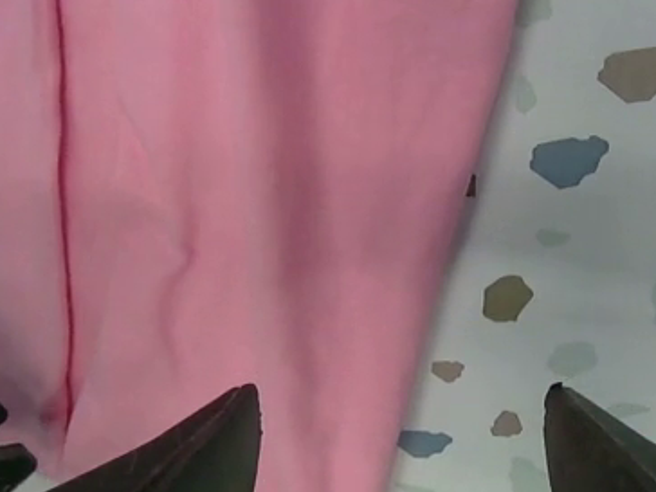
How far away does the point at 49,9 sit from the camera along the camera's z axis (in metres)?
0.217

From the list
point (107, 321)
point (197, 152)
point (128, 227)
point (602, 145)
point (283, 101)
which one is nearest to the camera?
point (602, 145)

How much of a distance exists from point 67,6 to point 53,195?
62 mm

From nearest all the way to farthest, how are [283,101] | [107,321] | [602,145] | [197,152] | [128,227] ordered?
[602,145]
[283,101]
[197,152]
[128,227]
[107,321]

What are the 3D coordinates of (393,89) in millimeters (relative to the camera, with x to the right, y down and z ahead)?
(17, -39, 182)

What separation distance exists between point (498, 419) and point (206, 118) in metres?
0.121

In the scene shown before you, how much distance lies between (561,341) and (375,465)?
0.078 meters

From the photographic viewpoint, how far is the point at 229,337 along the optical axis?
0.239m

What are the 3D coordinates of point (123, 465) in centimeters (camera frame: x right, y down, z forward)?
(-2.8, 3.1, 10.0)

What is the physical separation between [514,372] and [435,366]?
2.4 centimetres

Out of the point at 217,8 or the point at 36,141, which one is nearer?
the point at 217,8

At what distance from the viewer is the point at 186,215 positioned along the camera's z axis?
0.228 m

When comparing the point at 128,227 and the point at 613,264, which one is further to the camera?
the point at 128,227

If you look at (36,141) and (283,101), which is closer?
(283,101)

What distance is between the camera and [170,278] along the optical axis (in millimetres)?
241

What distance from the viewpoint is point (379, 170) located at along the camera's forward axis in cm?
19.2

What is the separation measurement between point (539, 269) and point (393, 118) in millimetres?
55

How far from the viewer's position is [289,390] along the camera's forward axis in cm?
22.4

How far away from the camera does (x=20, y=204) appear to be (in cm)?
25.8

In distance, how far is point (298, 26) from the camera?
0.183 meters

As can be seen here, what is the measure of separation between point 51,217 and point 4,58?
5.1cm

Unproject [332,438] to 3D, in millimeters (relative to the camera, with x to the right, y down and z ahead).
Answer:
(1, 64, 232)

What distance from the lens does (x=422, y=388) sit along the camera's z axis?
0.701 ft
